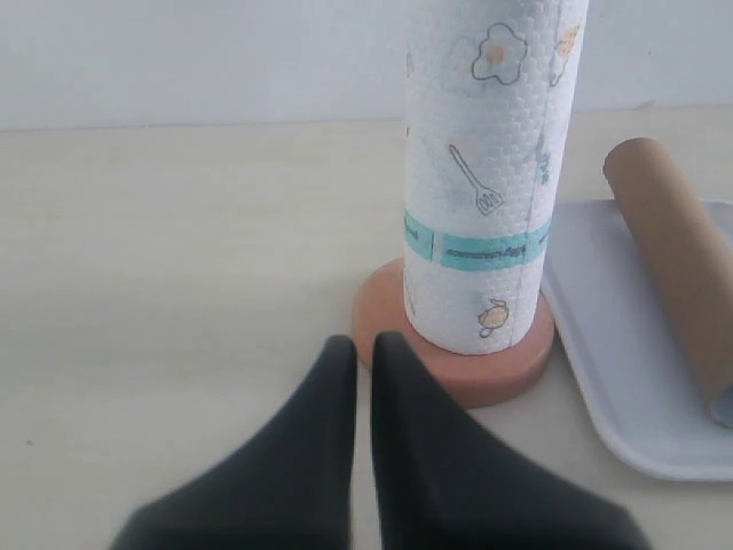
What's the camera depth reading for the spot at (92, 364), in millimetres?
366 mm
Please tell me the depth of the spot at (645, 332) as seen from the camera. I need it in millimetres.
373 mm
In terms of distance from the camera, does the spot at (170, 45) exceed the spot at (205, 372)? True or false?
true
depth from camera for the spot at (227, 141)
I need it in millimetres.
641 mm
